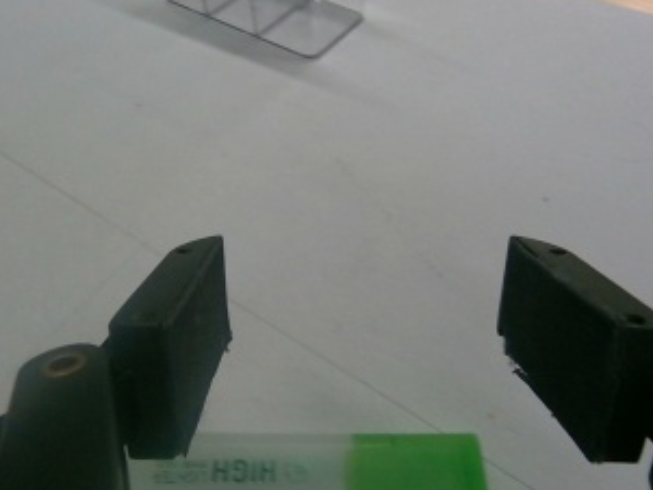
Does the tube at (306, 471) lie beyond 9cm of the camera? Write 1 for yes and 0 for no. 1
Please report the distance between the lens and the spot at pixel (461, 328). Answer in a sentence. From where the picture was taken, the spot at pixel (461, 328) is about 18.0cm away.
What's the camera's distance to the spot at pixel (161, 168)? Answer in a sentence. The photo places the spot at pixel (161, 168) at a depth of 22.8cm.
